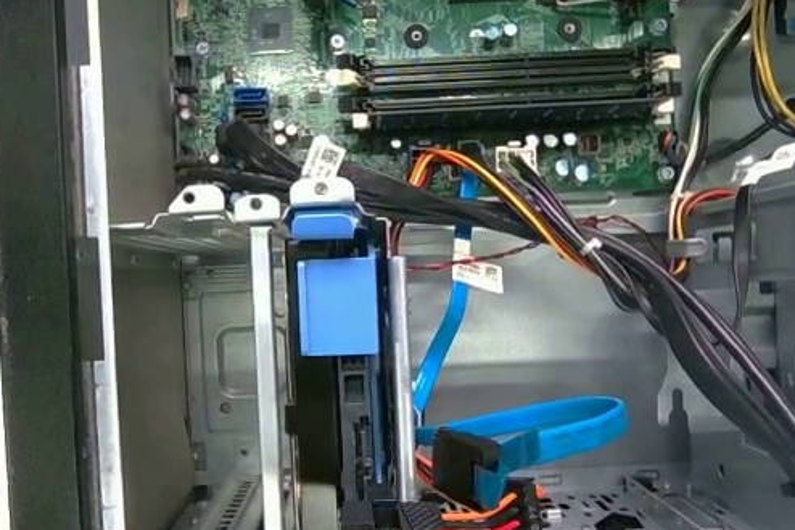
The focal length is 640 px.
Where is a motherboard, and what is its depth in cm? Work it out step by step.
Location: (390, 24)
Endpoints: (174, 42), (670, 42)
Apparent size = 670 - 174 = 496 px
Actual size ≈ 24.4 cm
Depth = focal length * actual size / apparent size = 640 * 24.4 / 496 = 31.5 cm
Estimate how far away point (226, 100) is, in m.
0.315
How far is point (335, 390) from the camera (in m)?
0.179
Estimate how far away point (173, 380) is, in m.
0.294
